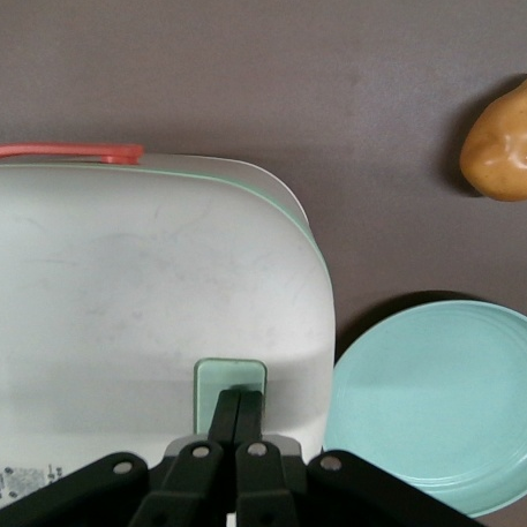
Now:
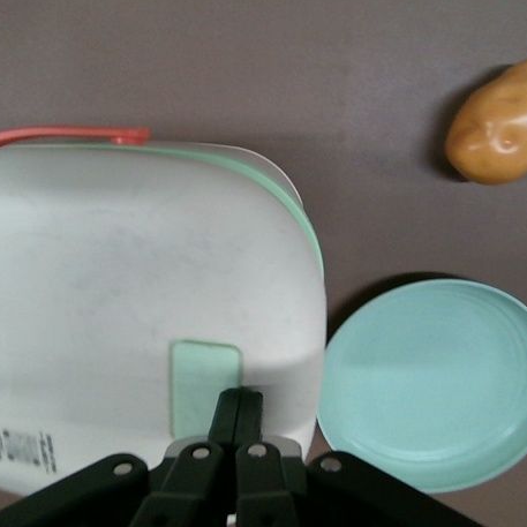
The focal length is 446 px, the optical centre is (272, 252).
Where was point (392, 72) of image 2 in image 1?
[403, 80]
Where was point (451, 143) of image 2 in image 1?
[466, 157]
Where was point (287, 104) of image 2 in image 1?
[292, 114]
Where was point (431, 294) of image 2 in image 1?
[443, 315]
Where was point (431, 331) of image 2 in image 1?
[443, 353]
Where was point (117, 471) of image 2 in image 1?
on the gripper
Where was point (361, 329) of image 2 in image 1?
[369, 350]
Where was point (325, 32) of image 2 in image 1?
[333, 39]
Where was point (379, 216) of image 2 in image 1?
[389, 232]
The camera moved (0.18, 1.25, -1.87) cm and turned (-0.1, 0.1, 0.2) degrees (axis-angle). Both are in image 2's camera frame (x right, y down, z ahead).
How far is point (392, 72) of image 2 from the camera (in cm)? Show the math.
Match in image 1: (403, 80)
Lens distortion: small
With the camera's turn undone = (403, 80) rotated by (0.1, -0.1, -0.2) degrees = (402, 79)
Shift in x = 402 - 392 = 10 px
Pixels from centre = 402 - 272 = 130 px
Depth = (focal length * move right - pixels from centre * move ahead) / shift = (446 * 0.18 - 130 * (-1.87)) / 10 = (80.28 - (-243.1)) / 10 = 323.38 / 10 = 32.3 cm
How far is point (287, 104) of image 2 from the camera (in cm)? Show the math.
Match in image 1: (292, 114)
Lens distortion: small
With the camera's turn undone = (292, 114) rotated by (0.1, -0.1, -0.2) degrees = (291, 113)
Shift in y = 113 - 104 = 9 px, too small to triangulate
Depth: about 33.0 cm
